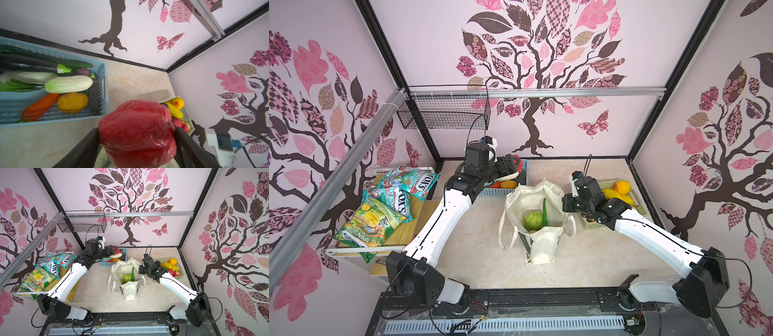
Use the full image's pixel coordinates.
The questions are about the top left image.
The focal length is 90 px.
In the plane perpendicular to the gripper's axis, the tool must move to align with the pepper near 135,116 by 0 millimeters to the right and 22 millimeters up.
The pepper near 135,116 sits 84 millimeters from the camera.
